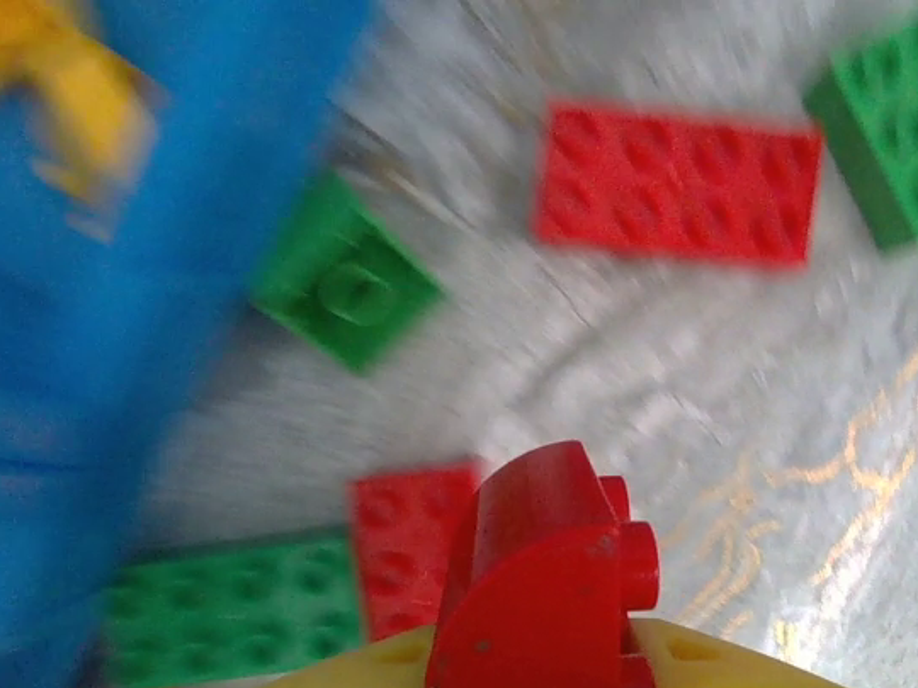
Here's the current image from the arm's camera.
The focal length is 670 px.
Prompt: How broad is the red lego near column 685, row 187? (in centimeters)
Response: For the red lego near column 685, row 187, the width is 3.1 cm.

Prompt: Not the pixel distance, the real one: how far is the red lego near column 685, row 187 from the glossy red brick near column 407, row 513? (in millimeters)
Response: The 3D distance between the red lego near column 685, row 187 and the glossy red brick near column 407, row 513 comes to 100 mm.

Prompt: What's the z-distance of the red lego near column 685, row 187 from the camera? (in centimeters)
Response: From where the picture was taken, the red lego near column 685, row 187 is about 15.2 cm away.

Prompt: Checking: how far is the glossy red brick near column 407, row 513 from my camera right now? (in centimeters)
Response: In camera coordinates, the glossy red brick near column 407, row 513 has a depth of 15.9 cm.

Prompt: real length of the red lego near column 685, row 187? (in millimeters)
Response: The length of the red lego near column 685, row 187 is about 62 mm.

